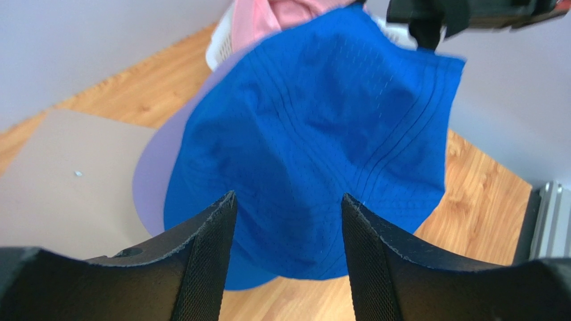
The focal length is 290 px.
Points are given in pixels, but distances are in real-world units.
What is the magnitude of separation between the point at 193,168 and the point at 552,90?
1.981ft

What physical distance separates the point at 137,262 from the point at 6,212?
41.8cm

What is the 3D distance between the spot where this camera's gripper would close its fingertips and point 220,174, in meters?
0.077

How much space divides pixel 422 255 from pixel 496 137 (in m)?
0.645

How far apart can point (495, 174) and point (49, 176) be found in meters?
0.741

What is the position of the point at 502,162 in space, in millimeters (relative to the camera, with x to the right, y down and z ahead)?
(450, -3, 604)

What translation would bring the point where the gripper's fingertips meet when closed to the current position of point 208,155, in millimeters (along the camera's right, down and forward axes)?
(-56, -24, 56)

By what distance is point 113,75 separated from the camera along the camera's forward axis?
48.0 cm

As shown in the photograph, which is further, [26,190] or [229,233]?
[26,190]

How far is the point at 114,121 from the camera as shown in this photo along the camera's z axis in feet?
1.423

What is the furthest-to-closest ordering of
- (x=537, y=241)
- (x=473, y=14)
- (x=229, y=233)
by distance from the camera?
(x=537, y=241), (x=473, y=14), (x=229, y=233)

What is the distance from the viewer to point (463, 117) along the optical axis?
593mm

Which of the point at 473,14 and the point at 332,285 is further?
the point at 332,285

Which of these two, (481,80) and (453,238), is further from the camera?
(481,80)

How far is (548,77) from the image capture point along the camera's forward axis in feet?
1.585

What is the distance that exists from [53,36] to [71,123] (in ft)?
0.386

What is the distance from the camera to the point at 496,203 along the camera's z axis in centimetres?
52.6

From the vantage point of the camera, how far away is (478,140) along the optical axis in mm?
593

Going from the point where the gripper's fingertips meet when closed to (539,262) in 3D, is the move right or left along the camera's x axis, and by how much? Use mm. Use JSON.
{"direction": "right", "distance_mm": 31}

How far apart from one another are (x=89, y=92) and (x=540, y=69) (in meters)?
0.741

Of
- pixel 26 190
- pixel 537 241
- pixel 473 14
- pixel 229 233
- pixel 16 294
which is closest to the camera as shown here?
pixel 16 294

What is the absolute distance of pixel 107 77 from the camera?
0.472 metres

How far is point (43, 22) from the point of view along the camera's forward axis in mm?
350

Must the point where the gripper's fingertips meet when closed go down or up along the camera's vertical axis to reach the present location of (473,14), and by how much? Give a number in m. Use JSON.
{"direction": "up", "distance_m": 0.112}

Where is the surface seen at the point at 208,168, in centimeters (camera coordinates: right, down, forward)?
(-5.8, 0.4, 20.8)

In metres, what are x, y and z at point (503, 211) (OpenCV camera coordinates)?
(0.388, 0.087, 0.520)

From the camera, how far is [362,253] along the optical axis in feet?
0.334
